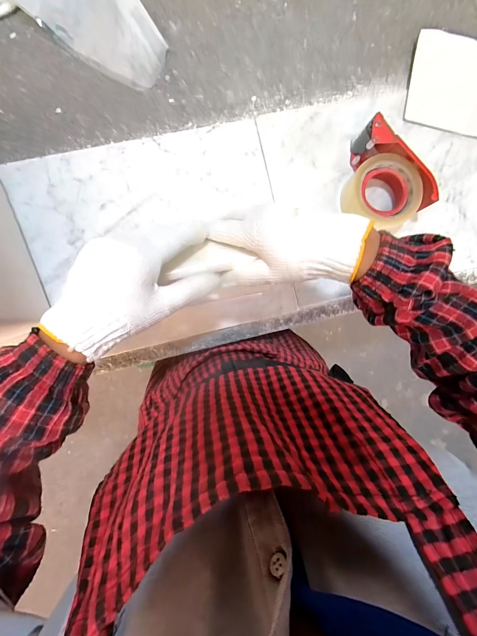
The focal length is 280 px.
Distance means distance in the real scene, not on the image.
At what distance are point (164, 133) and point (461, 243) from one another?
0.51m

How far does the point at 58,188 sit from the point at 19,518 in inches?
16.00

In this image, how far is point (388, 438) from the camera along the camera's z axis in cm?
19.0

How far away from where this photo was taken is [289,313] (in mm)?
440

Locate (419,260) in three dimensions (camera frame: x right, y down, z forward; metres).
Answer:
(0.149, -0.047, 0.232)

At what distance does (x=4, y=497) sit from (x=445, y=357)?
14.60 inches

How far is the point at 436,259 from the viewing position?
8.89 inches

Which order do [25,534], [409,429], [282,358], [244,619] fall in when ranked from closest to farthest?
[244,619] → [25,534] → [282,358] → [409,429]

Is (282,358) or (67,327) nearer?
(67,327)

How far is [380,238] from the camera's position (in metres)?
0.24

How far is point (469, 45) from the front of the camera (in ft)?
1.55

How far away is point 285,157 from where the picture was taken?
443 mm

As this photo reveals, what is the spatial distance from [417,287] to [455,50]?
538mm

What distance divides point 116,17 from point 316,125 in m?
0.35

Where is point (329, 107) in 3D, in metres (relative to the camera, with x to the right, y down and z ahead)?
(0.145, -0.337, 0.450)

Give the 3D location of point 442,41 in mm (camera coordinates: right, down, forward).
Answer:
(340, -462, 468)

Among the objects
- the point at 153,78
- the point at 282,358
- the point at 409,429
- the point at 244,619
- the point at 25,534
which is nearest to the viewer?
the point at 244,619

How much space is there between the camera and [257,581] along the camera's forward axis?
14.5cm

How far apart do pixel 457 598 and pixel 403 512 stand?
0.112 ft

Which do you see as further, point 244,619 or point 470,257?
point 470,257

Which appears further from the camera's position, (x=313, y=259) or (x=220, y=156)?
(x=220, y=156)

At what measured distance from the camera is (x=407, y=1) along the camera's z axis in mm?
485

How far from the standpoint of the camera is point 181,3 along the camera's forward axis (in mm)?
449
